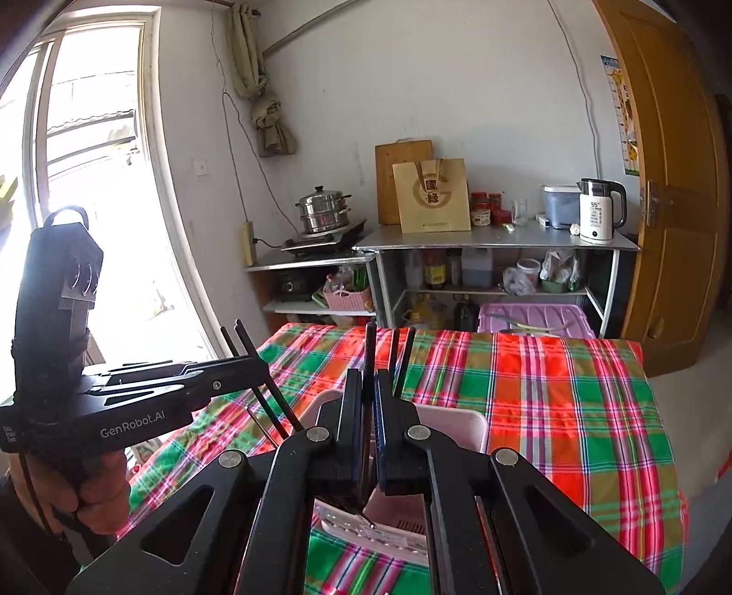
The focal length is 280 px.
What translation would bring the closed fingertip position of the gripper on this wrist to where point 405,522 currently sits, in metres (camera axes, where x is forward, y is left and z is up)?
(0.098, -0.042, -0.187)

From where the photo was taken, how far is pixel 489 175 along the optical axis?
1192 mm

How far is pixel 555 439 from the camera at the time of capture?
10.41 inches

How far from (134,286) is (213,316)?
2417 mm

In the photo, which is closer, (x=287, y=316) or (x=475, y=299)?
(x=475, y=299)

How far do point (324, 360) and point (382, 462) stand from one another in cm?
45.9

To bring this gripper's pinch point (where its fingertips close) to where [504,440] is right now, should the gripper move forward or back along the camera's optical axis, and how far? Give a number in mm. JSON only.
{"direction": "forward", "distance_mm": 161}

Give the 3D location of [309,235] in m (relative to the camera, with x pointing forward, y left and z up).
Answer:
(1.302, 0.260, 0.343)

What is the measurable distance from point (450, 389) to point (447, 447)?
348 millimetres

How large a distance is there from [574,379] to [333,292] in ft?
3.56

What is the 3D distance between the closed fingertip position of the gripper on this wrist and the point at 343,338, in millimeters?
445

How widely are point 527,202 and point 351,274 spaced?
959 mm

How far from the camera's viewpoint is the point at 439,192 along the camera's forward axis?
3.586 feet

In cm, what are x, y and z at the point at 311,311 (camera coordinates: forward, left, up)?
(139.9, 26.4, -1.8)

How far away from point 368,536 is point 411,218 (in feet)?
3.87

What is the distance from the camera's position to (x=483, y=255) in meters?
1.26

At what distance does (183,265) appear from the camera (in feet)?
3.76

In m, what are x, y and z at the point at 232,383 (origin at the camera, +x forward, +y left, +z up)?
(0.146, 0.076, -0.044)

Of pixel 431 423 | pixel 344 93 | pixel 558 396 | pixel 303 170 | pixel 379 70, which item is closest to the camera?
pixel 431 423

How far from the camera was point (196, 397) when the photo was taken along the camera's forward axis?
116mm

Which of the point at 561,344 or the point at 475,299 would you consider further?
the point at 475,299

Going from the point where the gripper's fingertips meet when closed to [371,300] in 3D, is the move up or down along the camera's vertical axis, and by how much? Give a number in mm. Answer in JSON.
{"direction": "up", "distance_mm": 67}

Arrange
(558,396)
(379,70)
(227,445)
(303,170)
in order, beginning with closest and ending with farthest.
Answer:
(558,396), (227,445), (379,70), (303,170)

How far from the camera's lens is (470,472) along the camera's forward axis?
6.5 centimetres

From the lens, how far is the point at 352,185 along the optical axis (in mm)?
1488

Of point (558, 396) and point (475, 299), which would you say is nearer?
point (558, 396)

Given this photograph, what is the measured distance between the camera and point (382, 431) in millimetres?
82
